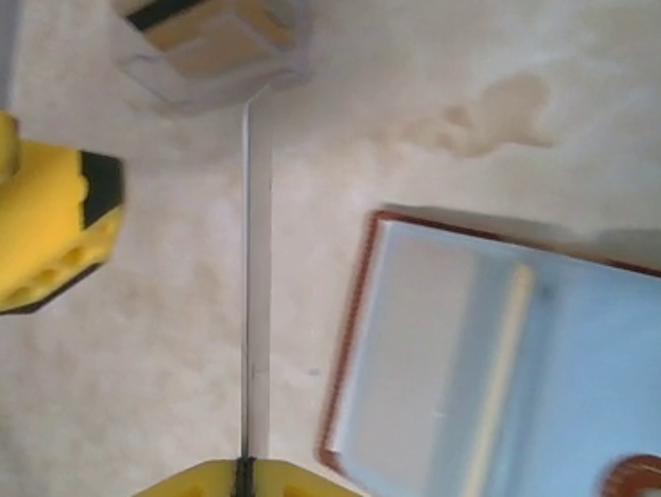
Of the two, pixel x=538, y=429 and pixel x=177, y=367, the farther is pixel x=177, y=367.
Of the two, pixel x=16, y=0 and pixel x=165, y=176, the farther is pixel x=16, y=0.
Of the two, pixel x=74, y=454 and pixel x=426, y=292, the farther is pixel x=74, y=454.
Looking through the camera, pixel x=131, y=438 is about 40.1 centimeters away.
